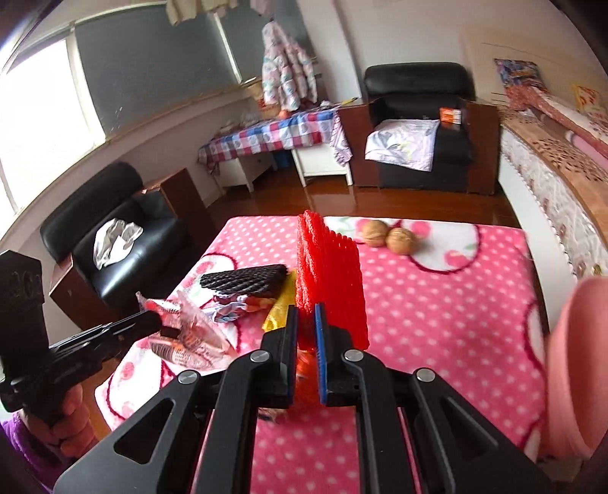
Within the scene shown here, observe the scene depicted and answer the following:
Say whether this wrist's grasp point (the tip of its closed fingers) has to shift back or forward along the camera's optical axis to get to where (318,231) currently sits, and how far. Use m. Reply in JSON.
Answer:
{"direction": "forward", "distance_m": 0.022}

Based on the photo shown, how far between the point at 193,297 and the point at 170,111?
1.882 meters

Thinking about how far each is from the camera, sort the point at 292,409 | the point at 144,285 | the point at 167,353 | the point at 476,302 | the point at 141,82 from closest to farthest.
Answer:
1. the point at 167,353
2. the point at 292,409
3. the point at 476,302
4. the point at 144,285
5. the point at 141,82

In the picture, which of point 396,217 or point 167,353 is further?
point 396,217

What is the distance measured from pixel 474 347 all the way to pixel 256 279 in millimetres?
238

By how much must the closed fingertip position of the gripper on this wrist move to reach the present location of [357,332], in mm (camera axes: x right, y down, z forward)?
(31, 14, 7)

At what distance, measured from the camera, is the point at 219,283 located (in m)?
0.259

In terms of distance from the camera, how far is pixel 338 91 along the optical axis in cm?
159.3

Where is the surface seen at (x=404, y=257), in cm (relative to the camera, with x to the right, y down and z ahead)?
(12.6, 0.9, 28.1)

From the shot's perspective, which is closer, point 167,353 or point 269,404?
point 269,404

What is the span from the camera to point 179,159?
1650 millimetres

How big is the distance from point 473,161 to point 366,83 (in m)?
0.994

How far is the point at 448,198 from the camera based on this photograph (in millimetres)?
1130

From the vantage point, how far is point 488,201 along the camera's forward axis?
100.4 cm

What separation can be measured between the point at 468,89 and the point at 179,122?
7.404 ft

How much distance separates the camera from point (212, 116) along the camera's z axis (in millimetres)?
1820

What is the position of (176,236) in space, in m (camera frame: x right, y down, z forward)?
(-0.614, -0.065, 1.002)

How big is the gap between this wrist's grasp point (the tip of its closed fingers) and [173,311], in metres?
0.110

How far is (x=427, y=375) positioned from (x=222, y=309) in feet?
0.718

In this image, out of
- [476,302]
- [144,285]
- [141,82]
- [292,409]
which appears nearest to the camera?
[292,409]

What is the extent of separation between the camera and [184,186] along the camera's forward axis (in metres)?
1.027

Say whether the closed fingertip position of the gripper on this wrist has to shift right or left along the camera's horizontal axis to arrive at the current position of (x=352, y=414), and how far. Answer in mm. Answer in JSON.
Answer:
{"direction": "right", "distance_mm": 39}

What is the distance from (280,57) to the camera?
1245 millimetres

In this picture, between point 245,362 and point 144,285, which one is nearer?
point 245,362

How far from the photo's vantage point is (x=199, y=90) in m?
1.632

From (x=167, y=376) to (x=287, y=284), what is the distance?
0.657ft

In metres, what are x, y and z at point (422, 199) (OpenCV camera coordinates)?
(0.668, -0.292, 1.196)
